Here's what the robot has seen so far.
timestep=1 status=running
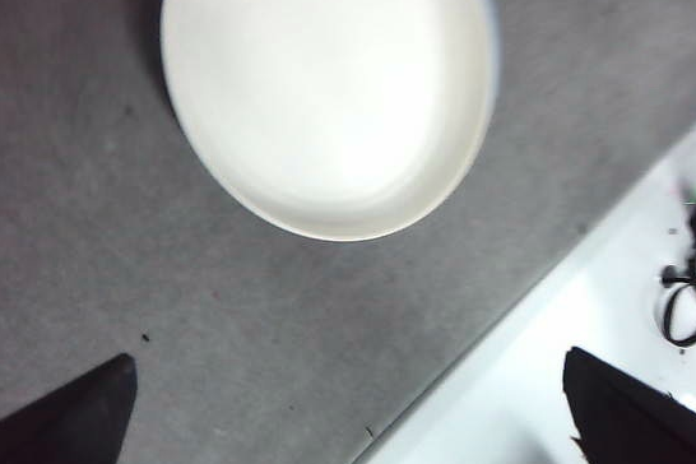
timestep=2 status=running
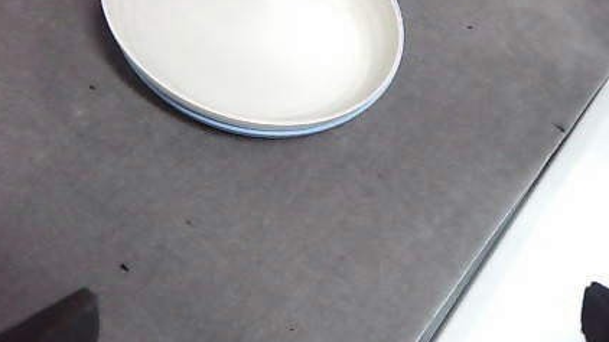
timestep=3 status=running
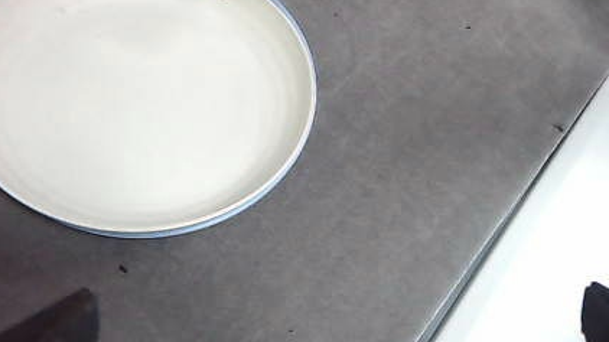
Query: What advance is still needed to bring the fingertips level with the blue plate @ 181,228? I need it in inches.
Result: 8.8 in from the fingertips.
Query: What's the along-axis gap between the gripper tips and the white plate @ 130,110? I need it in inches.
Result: Something like 11.1 in.
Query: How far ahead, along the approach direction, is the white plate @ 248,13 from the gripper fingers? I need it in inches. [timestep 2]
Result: It's 14.4 in.
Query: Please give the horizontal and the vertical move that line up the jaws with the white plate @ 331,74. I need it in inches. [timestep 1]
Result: Adjust 0.5 in to the left and 1.4 in up.
